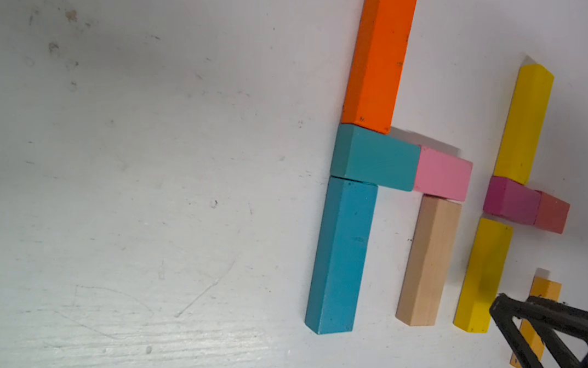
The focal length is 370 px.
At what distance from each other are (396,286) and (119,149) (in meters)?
0.20

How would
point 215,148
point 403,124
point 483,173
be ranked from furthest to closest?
point 483,173
point 403,124
point 215,148

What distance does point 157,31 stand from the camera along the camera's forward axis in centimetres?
16.6

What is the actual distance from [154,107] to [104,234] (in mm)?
58

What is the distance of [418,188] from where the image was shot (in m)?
0.25

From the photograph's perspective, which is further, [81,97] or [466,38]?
[466,38]

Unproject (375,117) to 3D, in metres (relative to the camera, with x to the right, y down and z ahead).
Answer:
(0.048, -0.037, 0.223)

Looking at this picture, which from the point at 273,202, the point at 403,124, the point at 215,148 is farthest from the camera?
the point at 403,124

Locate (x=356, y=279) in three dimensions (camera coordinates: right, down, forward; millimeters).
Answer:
(39, 57, 232)

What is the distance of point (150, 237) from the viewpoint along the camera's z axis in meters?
0.17

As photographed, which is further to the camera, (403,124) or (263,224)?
(403,124)

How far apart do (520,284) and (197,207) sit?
1.108 feet

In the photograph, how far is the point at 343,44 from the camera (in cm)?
21.9

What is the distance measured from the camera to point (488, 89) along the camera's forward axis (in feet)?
0.98

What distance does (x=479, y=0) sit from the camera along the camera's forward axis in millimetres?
278

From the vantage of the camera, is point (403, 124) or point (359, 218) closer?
point (359, 218)

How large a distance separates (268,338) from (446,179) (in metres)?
0.16

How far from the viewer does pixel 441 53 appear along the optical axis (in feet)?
0.87

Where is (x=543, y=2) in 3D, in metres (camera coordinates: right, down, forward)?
(0.209, -0.142, 0.322)

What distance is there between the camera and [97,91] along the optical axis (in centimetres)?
15.6

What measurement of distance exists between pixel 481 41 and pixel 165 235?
0.858 ft

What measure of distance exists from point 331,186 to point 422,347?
0.16 m

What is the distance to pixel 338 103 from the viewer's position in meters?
0.22
